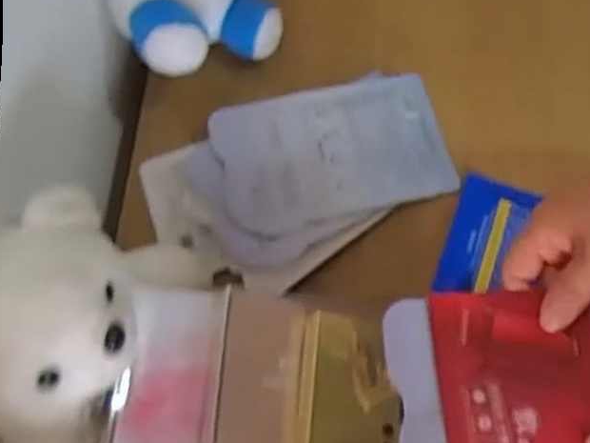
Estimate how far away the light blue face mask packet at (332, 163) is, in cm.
63.8
